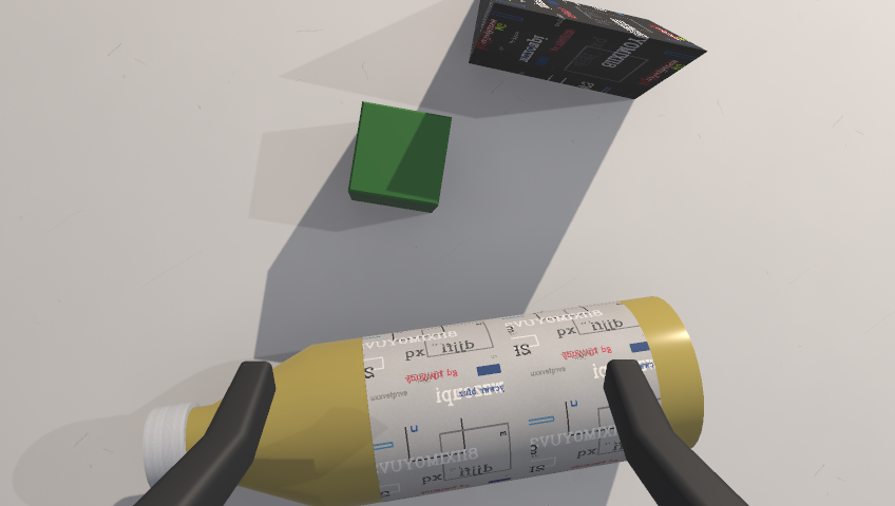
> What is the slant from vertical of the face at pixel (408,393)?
66 degrees.
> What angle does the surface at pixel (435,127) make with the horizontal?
0 degrees.
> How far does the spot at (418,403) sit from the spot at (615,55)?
0.140 m.
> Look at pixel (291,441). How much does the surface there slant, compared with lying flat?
24 degrees.
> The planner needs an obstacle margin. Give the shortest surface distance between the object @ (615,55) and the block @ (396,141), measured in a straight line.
0.032 m.
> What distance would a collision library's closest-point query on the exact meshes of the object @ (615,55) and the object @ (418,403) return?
0.083 m.
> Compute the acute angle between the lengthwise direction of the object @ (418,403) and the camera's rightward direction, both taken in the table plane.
8 degrees.
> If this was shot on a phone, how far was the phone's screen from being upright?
84 degrees.
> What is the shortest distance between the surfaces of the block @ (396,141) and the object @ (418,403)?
0.044 m.
